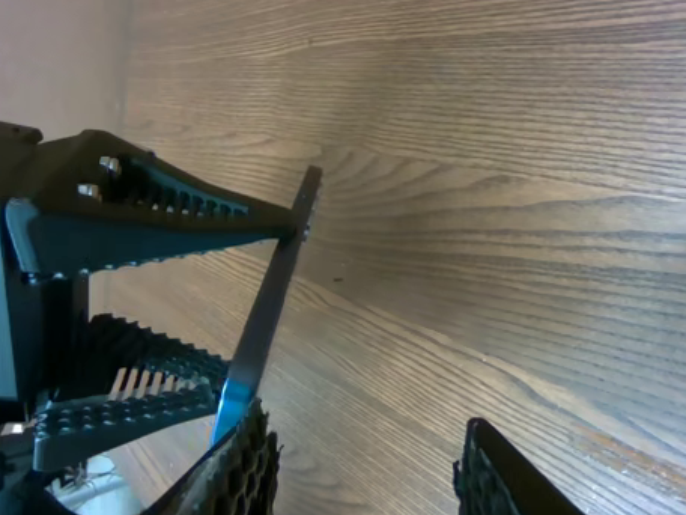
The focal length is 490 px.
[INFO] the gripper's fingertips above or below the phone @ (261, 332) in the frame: below
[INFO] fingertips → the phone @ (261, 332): 49mm
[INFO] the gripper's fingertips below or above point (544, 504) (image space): above
